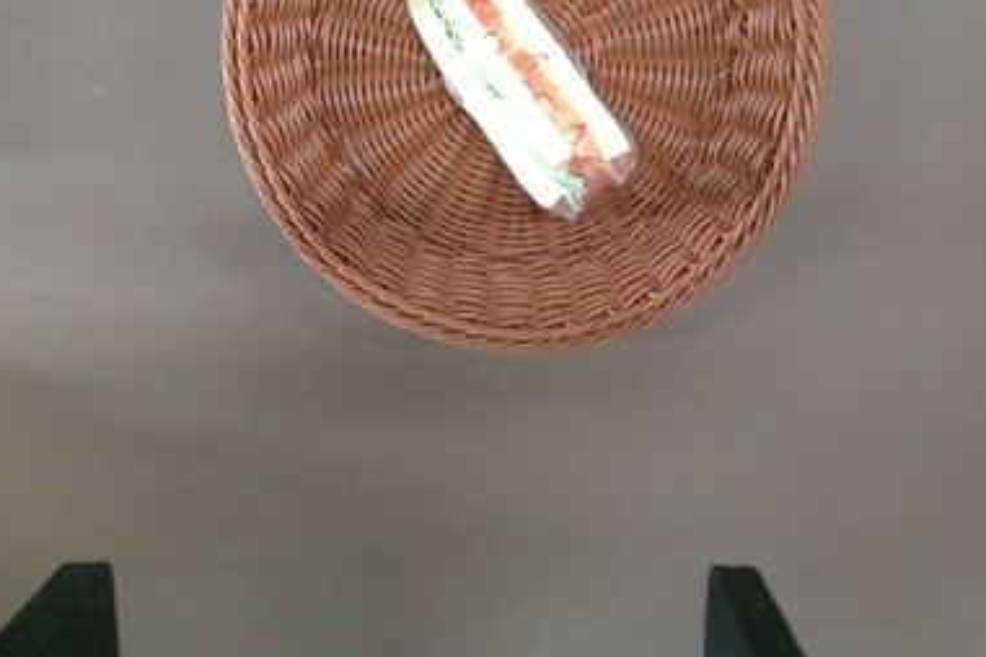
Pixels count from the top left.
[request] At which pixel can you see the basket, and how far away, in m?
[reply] (309,143), 0.531 m
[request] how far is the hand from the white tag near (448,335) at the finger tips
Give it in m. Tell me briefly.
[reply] I can't answer that: there isn't a white tag in the photo.
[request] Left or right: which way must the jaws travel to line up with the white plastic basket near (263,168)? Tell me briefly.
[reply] I can't find the white plastic basket in this picture.
